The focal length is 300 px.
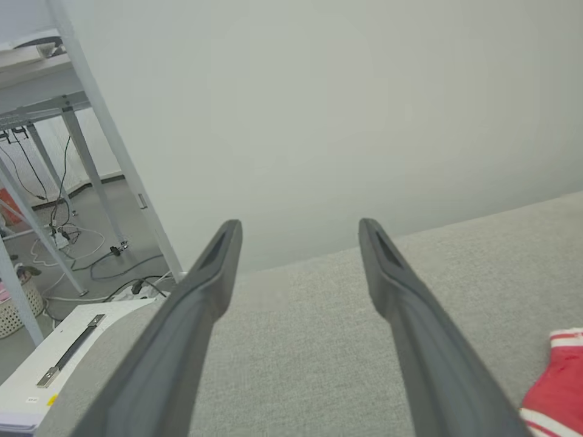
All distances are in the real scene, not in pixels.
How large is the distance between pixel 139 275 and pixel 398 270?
1363 mm

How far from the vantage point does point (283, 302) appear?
371 millimetres

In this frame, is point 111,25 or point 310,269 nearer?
point 310,269

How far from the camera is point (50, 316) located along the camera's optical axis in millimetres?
1115

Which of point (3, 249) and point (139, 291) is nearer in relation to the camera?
point (3, 249)

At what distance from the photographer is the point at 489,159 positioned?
2.035 feet

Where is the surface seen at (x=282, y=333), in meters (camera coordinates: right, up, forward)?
(-0.010, -0.126, 0.328)

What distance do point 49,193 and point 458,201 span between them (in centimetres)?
298.0

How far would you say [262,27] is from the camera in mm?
488

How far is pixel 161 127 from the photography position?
0.558 m

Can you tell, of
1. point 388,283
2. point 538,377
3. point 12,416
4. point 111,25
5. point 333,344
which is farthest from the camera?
point 12,416

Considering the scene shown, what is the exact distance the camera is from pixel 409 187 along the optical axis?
0.641 meters

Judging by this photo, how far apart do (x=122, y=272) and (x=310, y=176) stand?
1098 millimetres

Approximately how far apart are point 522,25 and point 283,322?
2.121 ft

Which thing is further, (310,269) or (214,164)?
(214,164)

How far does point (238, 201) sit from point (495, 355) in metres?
0.508

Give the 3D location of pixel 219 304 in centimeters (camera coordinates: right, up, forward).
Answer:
(-2.0, -2.3, 8.1)

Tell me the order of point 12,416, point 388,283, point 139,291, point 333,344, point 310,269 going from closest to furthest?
point 388,283
point 333,344
point 310,269
point 12,416
point 139,291

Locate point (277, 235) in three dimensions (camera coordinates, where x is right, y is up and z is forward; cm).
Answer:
(-3.2, -3.8, 68.5)

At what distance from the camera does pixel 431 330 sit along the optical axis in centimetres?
6.5

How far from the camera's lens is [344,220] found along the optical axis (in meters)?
0.673

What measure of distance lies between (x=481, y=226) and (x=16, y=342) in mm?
1478

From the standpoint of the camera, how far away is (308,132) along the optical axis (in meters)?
0.576
